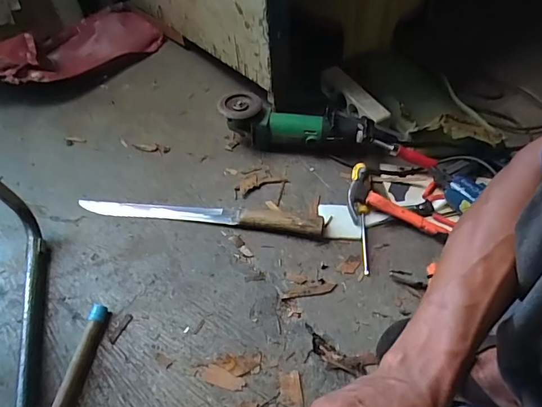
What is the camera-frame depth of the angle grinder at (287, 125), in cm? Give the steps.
Opposite edges: (218, 110), (355, 138)
Physical size parallel to the image plane ≈ 27.6 cm
Apparent size = √((355 − 218)² + (138 − 110)²) = 140 px
Focal length ≈ 410 px
Distance from the camera = focal length × physical size ÷ apparent size = 410 × 27.6 ÷ 140 = 80.8 cm
